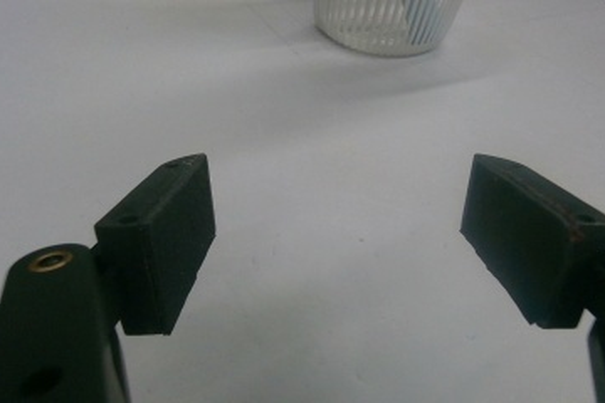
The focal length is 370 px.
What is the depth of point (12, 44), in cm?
23.6
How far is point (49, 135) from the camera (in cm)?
18.7
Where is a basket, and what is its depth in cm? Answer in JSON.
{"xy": [389, 24], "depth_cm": 28.4}
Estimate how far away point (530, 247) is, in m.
0.083
